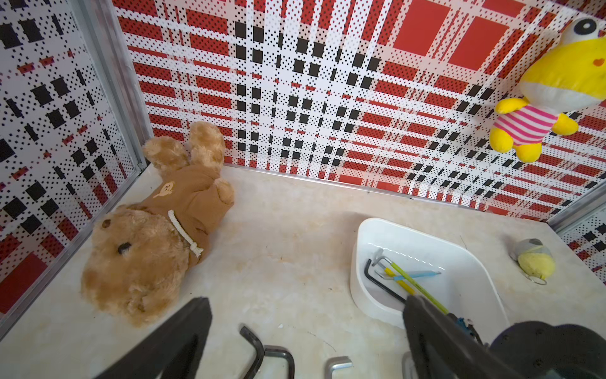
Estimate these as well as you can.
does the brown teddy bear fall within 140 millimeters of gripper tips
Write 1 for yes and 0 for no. 0
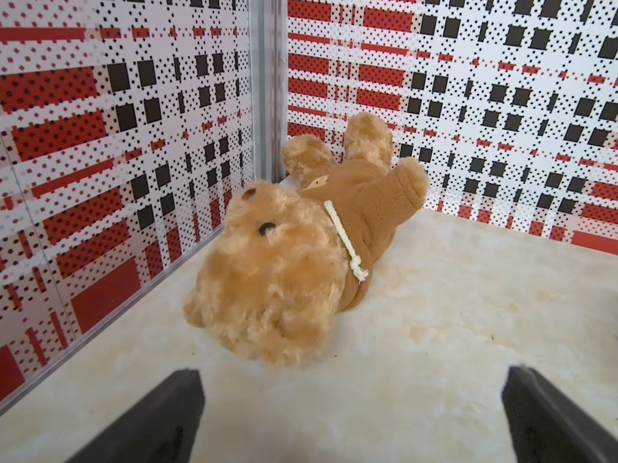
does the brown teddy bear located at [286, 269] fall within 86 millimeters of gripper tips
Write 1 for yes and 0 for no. 0
